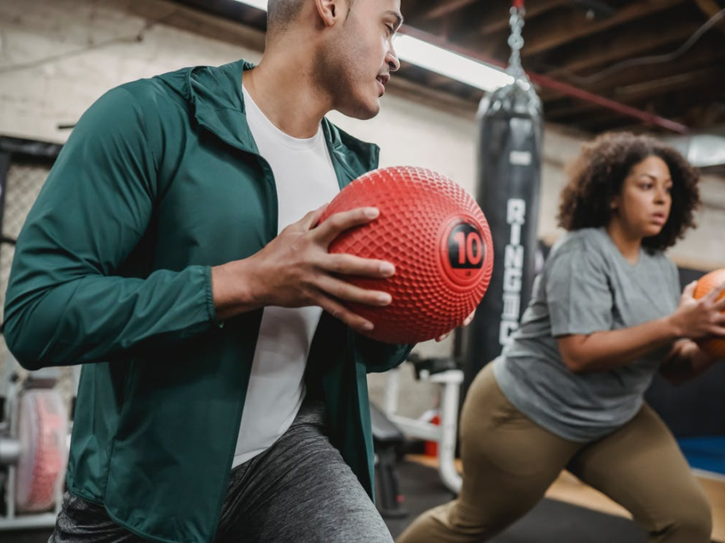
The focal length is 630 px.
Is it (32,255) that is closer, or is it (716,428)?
(32,255)

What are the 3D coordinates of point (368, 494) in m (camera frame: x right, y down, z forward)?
(0.01, 0.49, 1.40)

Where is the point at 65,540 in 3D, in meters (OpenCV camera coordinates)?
(-0.55, 0.50, 1.17)

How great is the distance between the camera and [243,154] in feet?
3.89

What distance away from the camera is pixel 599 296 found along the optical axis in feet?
7.31

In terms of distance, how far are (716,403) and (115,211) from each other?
29.6 ft

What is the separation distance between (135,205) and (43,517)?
3331mm

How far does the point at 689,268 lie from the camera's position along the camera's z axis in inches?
307

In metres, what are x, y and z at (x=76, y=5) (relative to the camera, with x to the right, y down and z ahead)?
(-2.36, -2.20, 5.16)

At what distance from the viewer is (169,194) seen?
111 cm

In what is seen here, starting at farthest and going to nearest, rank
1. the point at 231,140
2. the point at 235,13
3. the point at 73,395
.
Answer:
1. the point at 235,13
2. the point at 73,395
3. the point at 231,140

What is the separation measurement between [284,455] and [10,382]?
11.4ft

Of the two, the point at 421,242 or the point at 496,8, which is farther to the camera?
the point at 496,8

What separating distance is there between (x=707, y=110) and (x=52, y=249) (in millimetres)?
8288

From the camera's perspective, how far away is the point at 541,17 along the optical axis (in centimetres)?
596

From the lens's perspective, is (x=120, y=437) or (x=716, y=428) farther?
(x=716, y=428)

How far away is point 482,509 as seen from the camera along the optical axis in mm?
2252

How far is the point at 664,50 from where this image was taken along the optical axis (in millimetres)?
6377

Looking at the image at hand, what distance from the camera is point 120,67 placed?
532 cm

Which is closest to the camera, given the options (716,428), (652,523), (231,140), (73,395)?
(231,140)

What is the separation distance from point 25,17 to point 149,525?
512 centimetres

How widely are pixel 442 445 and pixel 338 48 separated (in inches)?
153

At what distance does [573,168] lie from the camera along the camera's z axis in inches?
108
